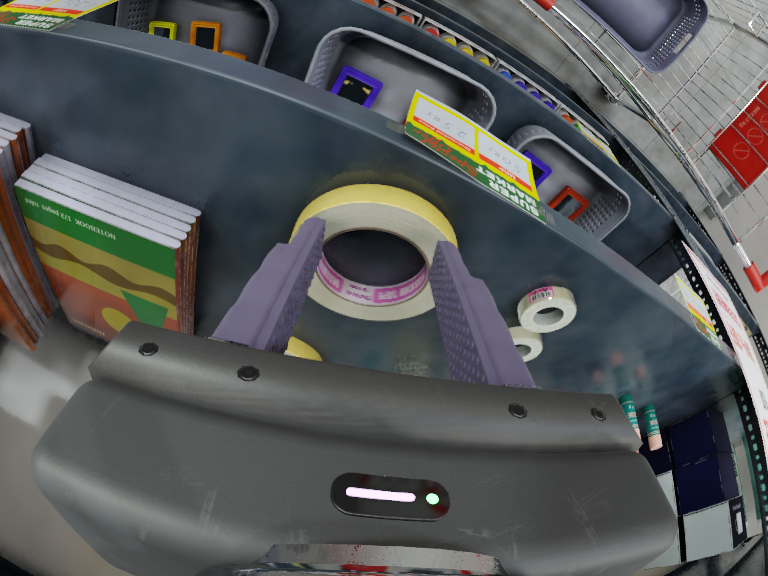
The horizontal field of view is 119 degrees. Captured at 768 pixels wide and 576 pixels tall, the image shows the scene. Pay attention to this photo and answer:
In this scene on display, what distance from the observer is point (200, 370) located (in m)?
0.068

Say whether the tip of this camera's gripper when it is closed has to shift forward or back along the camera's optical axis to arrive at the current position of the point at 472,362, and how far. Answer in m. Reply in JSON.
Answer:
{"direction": "back", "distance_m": 0.090}

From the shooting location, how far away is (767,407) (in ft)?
1.199

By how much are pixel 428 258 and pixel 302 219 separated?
3.31 inches

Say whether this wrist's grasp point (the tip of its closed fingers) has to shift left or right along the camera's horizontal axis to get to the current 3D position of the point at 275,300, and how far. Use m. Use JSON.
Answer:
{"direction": "left", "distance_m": 0.032}

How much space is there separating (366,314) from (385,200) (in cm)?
11.0

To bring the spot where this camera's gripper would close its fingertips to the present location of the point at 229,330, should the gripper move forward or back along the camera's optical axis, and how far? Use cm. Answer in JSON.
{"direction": "back", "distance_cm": 11.0}

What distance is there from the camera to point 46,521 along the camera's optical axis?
27.8 centimetres

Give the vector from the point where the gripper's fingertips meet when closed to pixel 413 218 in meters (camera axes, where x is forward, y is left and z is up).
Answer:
(0.005, -0.020, 0.018)

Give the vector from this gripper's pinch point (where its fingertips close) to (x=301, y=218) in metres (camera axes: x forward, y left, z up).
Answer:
(0.021, 0.049, 0.022)

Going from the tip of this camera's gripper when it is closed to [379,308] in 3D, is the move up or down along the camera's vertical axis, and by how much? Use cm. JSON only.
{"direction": "down", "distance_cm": 3.8}

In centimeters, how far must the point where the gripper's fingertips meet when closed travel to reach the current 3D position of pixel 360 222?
2.3

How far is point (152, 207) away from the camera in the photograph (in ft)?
0.728

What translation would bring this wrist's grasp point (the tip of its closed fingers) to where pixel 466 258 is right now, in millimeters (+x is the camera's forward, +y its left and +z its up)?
(52, -62, -1)

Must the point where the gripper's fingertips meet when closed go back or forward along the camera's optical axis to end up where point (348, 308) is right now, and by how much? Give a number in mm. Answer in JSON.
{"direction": "forward", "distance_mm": 79}

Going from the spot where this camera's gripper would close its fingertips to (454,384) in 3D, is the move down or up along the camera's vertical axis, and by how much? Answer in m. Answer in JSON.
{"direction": "down", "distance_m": 0.044}

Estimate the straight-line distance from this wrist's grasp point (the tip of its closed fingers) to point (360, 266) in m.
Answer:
0.070

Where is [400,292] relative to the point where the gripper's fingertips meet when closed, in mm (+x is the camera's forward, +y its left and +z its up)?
(73, -16, -26)

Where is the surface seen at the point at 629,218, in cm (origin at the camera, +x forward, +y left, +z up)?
(66.4, -52.9, 15.0)

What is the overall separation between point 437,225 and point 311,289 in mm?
109
